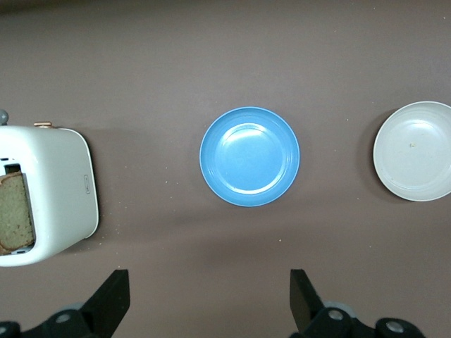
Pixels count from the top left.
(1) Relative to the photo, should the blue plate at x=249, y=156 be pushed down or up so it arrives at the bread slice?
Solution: Down.
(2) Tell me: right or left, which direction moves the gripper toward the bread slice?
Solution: Left.
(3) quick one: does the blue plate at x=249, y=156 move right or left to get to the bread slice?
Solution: Left.
